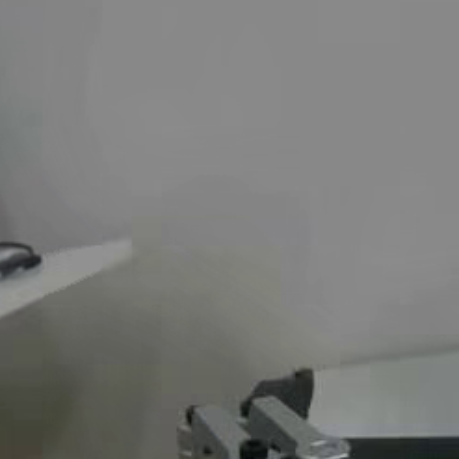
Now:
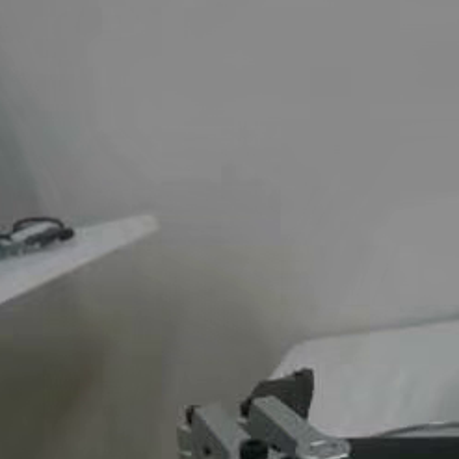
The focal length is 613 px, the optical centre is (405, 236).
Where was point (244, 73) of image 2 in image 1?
[227, 91]
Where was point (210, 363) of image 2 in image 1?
[190, 396]
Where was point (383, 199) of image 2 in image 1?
[374, 223]
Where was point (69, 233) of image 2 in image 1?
[36, 260]
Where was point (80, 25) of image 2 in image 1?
[55, 40]
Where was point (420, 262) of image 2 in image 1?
[413, 290]
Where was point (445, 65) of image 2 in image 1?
[438, 83]
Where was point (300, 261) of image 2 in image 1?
[285, 288]
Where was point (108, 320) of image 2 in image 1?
[82, 351]
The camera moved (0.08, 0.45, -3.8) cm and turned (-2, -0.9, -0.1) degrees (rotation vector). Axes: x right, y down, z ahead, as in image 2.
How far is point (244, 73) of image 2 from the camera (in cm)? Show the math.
In image 1: (227, 91)
Lens distortion: small
With the camera's turn undone = (227, 91) rotated by (2, 0.9, 0.1) degrees = (236, 69)
Disparity in x = 236 - 244 = -8 px, too small to triangulate
Estimated depth ≈ 71.7 cm
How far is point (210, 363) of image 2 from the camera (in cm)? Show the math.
In image 1: (190, 396)
Lens distortion: small
With the camera's turn undone = (190, 396) rotated by (2, 0.9, 0.1) degrees = (202, 372)
Disparity in y = 372 - 363 = 9 px, too small to triangulate
Estimated depth ≈ 82.5 cm
